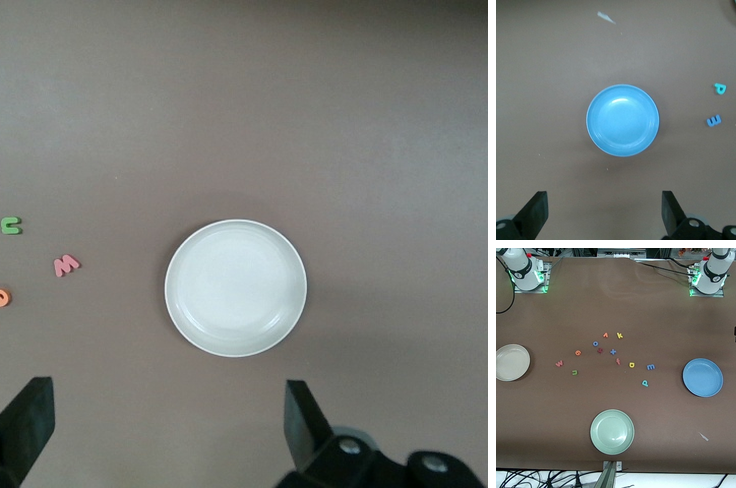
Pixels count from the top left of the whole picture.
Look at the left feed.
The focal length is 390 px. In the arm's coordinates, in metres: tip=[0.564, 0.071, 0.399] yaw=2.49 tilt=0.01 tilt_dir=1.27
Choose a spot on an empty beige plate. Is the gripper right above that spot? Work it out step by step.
Empty beige plate: at (236, 289)
Spot straight below the gripper: (186, 252)
Error right in the image ≈ 0.069 m
Error up in the image ≈ -0.056 m
Image right, in the arm's axes = (cos(yaw), sin(yaw)) = (cos(2.49), sin(2.49)) = (-0.795, 0.606)
Image up, in the arm's axes = (-sin(yaw), cos(yaw)) = (-0.606, -0.795)
Move = error right * image right + error up * image up = 0.069 * (-0.795, 0.606) + (-0.056) * (-0.606, -0.795) = (-0.021, 0.086) m
Goal = tip + move = (0.564, 0.071) + (-0.021, 0.086) = (0.543, 0.157) m
Length of the move = sqrt((-0.021)^2 + 0.086^2) = 0.089 m
Lined up (within 0.02 m)? 0.089 >= 0.02, so no
